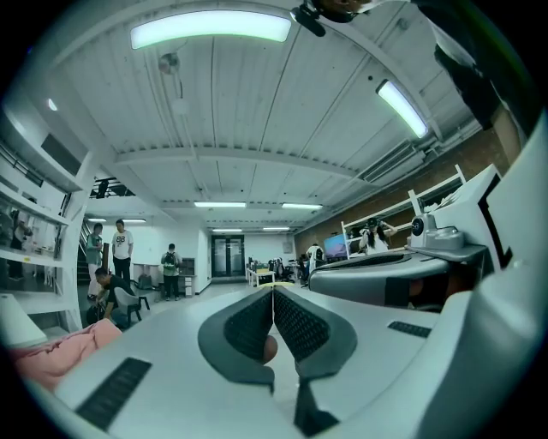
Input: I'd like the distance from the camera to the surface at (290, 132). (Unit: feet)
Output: 5.8 ft
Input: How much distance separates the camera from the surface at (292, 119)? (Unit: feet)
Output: 5.1 ft
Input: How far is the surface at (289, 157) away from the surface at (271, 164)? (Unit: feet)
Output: 1.2 ft
